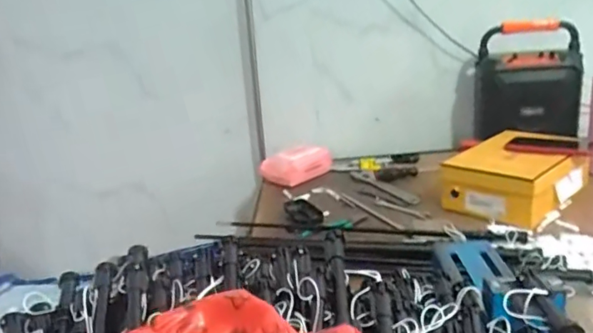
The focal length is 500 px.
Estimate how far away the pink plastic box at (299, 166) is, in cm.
132.5
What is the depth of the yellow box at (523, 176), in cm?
109.4
